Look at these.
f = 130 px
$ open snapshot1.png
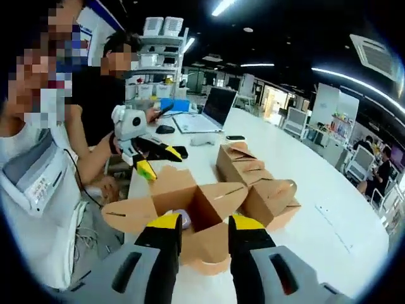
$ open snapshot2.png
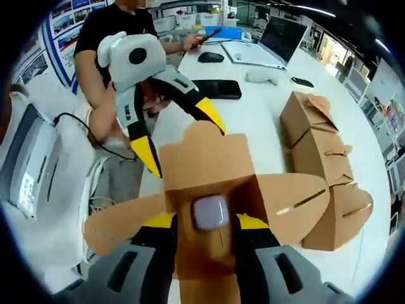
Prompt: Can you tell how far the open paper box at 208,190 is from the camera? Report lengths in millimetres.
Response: 151

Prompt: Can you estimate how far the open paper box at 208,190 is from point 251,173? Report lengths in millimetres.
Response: 53

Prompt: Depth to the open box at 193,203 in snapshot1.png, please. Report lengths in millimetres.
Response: 282

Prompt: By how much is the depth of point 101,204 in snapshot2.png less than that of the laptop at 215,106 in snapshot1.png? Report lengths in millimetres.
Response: 631

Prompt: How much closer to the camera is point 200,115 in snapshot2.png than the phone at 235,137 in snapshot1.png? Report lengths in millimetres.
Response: 563

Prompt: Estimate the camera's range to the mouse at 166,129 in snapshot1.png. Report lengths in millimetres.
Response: 667

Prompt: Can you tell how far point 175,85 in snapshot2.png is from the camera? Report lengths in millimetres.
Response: 157

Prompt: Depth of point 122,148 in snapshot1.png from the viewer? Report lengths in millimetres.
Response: 258

